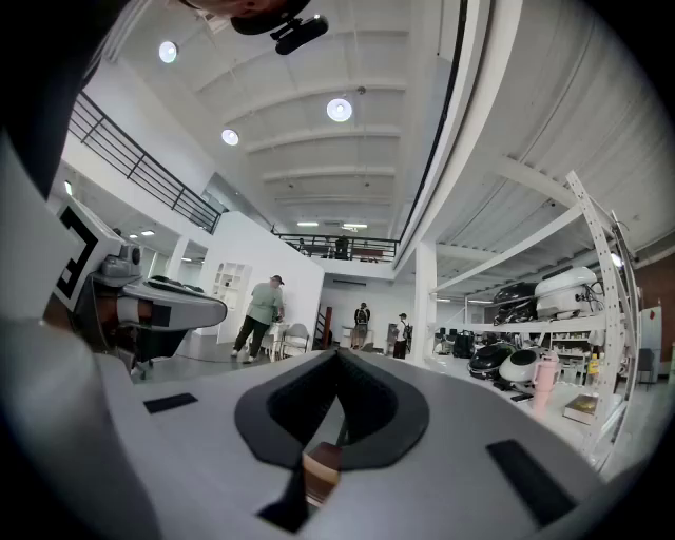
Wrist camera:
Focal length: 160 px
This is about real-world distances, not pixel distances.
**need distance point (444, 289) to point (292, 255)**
3.09 metres

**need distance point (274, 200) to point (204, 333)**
6.84 metres

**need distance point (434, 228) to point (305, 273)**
2.63 metres

